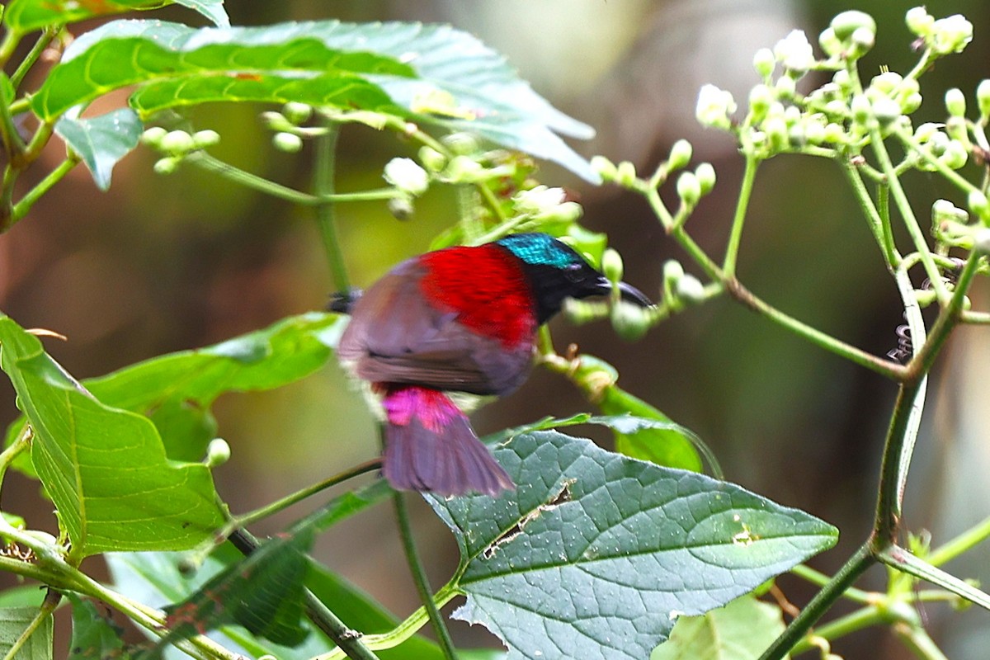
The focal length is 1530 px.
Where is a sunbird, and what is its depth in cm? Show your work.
Position in the image: (459, 349)
Opposite edges: (384, 474), (539, 233)
Apparent span = sqrt((539 - 384)^2 + (474 - 233)^2) = 287 px
Real span ≈ 7.3 cm
Depth = focal length * real span / apparent span = 1530 * 7.3 / 287 = 38.9 cm
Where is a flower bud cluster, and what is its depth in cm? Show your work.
Position in the image: (841, 93)
Opposite edges: (695, 110), (988, 81)
Apparent span = sqrt((988 - 695)^2 + (110 - 81)^2) = 294 px
Real span ≈ 6.4 cm
Depth = focal length * real span / apparent span = 1530 * 6.4 / 294 = 33.3 cm
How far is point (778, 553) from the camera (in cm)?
32.0
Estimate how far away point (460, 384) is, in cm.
38.0
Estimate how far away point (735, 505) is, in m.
0.327
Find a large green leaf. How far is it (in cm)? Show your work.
Position in the image: (316, 76)
Opposite edges: (66, 53), (593, 132)
Apparent span = sqrt((593 - 66)^2 + (132 - 53)^2) = 533 px
Real span ≈ 10.3 cm
Depth = focal length * real span / apparent span = 1530 * 10.3 / 533 = 29.6 cm
